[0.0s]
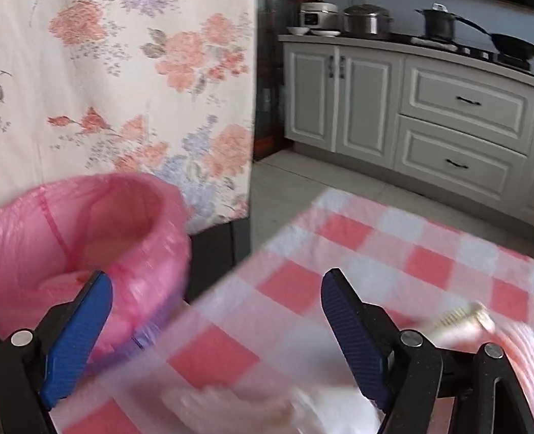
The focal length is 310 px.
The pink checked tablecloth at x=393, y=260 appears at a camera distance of 13.1 in.
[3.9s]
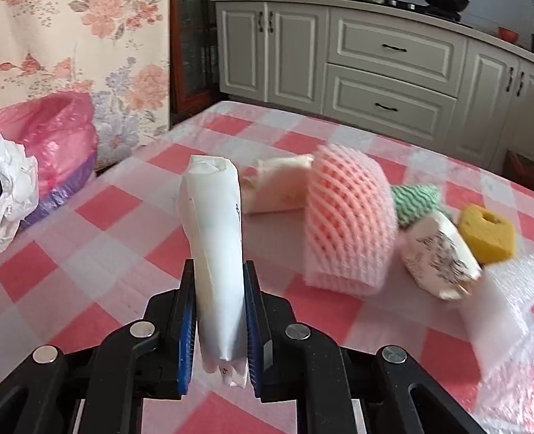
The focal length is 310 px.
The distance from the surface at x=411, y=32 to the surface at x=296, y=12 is 24.9 in.
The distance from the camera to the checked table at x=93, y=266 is 9.2 in.
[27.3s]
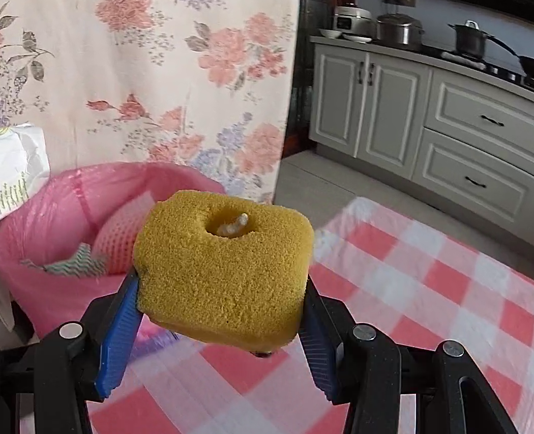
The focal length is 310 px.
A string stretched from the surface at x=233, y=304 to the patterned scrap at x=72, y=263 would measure 11.0 in.
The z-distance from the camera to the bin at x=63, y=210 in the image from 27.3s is 13.2 in.
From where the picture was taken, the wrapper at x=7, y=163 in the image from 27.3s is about 5.7 in away.
